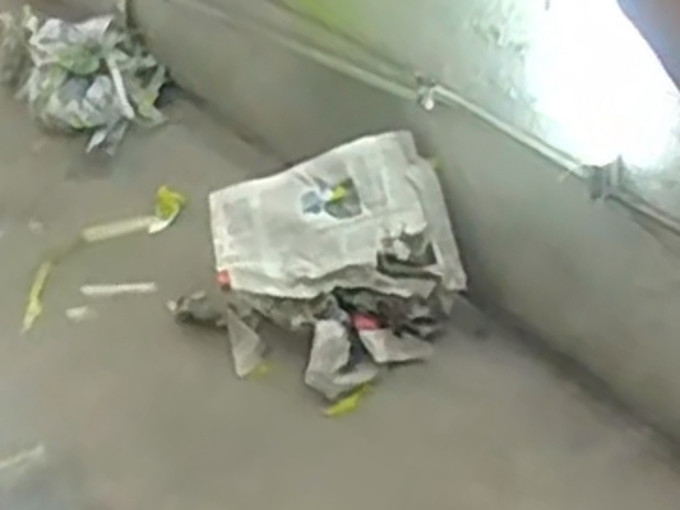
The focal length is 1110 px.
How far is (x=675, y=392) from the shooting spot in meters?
1.645

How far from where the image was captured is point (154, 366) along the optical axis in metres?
2.170

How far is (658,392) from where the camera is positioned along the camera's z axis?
167.8cm

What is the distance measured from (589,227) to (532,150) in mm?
146

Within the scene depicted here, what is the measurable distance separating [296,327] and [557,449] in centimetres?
50.6

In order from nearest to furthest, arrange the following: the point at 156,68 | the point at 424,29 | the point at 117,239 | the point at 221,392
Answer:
the point at 424,29 < the point at 221,392 < the point at 117,239 < the point at 156,68

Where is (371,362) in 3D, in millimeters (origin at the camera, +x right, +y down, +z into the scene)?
(57, 193, 1994)

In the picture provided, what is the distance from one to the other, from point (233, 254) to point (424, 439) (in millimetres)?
471

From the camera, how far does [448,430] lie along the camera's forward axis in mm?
1967

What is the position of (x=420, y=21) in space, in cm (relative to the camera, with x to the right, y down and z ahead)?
(13.3, -38.2, 183.8)

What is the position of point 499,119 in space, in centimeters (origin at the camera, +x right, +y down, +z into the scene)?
(24.5, -20.9, 170.8)

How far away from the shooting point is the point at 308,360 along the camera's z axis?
199.9 centimetres

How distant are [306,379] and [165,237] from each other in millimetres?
542

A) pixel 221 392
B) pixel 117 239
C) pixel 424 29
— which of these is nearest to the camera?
pixel 424 29

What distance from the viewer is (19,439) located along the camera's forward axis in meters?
2.129

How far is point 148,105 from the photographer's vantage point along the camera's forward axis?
2.603 meters

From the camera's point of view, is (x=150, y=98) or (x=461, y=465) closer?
(x=461, y=465)

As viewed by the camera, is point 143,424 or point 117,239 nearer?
point 143,424

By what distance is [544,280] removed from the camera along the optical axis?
175.8cm

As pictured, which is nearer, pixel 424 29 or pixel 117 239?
pixel 424 29

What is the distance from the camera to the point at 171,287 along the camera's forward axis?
7.412 feet

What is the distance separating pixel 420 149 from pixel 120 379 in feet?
2.422

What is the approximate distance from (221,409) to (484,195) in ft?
2.034
